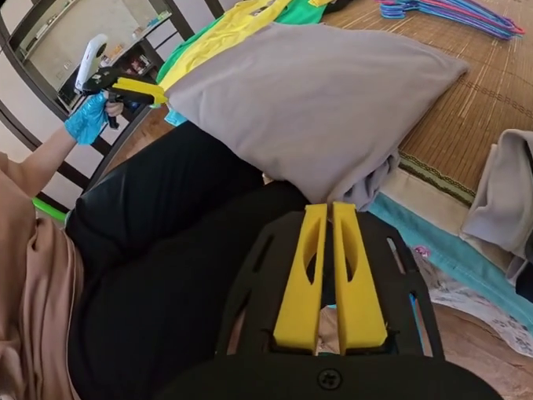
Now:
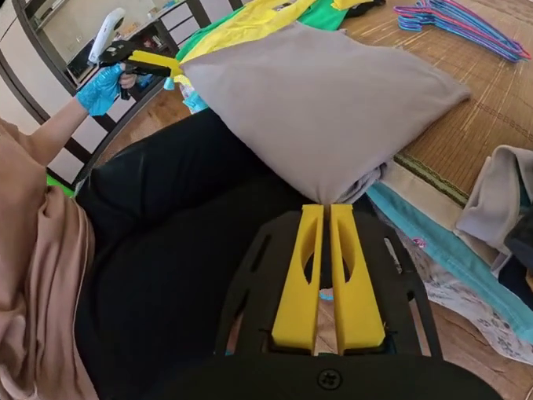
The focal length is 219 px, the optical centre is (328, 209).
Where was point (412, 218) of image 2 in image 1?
[411, 224]
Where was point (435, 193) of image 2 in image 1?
[435, 193]
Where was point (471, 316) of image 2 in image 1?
[485, 317]
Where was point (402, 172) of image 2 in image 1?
[395, 172]
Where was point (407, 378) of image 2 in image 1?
on the gripper
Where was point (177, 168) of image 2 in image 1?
[157, 190]
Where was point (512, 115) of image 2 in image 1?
[513, 96]
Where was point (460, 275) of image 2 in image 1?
[471, 282]
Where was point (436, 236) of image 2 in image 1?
[441, 243]
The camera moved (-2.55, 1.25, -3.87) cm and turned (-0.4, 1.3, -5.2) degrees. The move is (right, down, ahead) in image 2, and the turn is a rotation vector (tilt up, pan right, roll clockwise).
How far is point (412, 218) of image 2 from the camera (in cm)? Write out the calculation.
Same point in image 1: (411, 224)
Lens distortion: small
With the camera's turn undone = (411, 224) rotated by (0.4, -1.3, 5.2) degrees = (404, 230)
Shift in y = 230 − 218 = 12 px
Pixels from centre = 230 − 209 = 21 px
Depth = (focal length × move down − pixels from centre × move ahead) ÷ shift = (219 × 1.25 − 21 × (-3.87)) ÷ 12 = (273.75 − (-81.27)) ÷ 12 = 355.02 ÷ 12 = 29.6 cm
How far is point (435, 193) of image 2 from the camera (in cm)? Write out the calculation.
Same point in image 1: (435, 193)
Lens distortion: too large to triangulate
Depth by eye ≈ 28.8 cm
